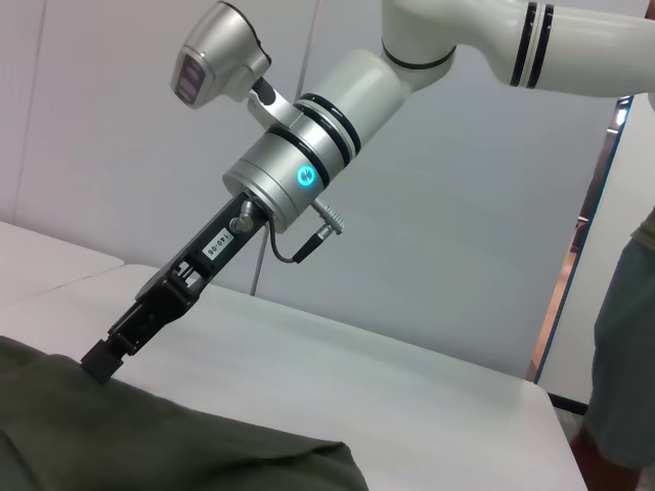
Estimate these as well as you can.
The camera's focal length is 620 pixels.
> Where in the image can you see the cloth?
(153, 440)
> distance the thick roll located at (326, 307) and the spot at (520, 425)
This image doesn't seem to have a thick roll in it.
